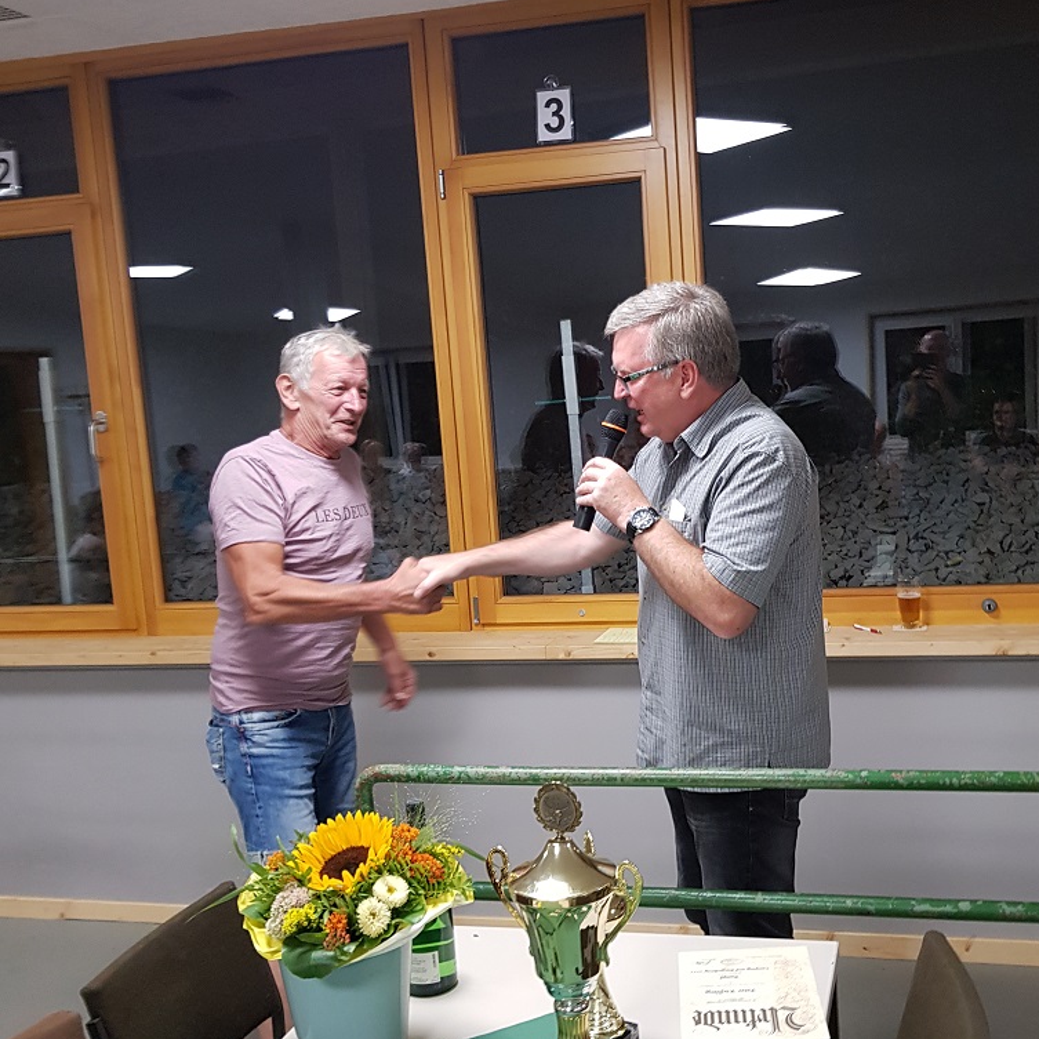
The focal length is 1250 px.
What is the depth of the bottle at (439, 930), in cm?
199.8
